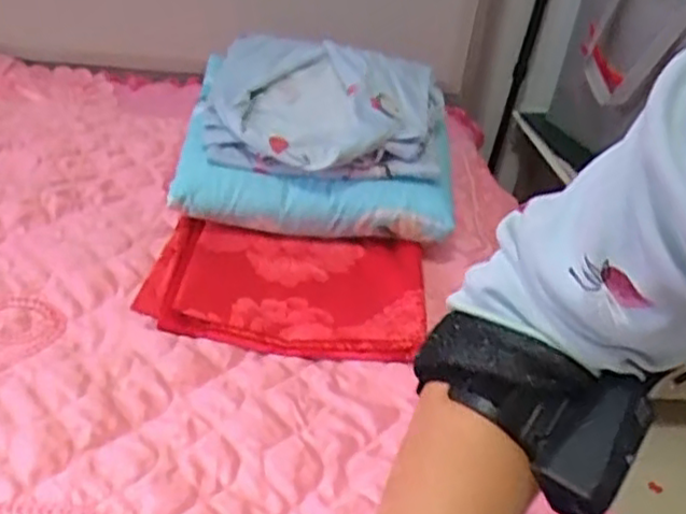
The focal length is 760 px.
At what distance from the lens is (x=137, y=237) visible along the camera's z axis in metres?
0.99

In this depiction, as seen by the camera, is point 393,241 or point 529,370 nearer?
point 529,370

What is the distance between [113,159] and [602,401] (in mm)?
893

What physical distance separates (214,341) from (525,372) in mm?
512

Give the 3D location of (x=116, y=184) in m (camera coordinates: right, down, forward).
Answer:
(-0.317, -0.102, 1.053)

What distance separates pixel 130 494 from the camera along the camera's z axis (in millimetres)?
658

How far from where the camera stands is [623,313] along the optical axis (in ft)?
1.08

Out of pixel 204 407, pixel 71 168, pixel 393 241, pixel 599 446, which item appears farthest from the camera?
pixel 71 168

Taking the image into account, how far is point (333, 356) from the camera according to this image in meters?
0.82

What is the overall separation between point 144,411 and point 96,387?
57 mm

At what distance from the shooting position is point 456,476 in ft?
1.15

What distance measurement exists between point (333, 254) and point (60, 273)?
1.061 feet

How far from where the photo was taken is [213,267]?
2.880 ft

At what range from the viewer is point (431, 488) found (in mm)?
351

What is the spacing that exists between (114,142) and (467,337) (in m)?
0.88

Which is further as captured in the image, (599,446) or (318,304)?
(318,304)

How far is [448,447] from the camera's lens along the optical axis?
0.36m

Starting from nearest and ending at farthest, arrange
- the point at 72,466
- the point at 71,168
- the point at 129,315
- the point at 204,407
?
the point at 72,466
the point at 204,407
the point at 129,315
the point at 71,168

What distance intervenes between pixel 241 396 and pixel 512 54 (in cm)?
94.3

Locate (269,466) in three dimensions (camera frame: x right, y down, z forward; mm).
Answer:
(-68, 194, 701)

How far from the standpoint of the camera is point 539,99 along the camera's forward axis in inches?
57.05

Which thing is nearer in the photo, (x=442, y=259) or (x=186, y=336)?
(x=186, y=336)

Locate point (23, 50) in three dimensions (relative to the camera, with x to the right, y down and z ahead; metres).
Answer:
(-0.606, -0.393, 1.418)
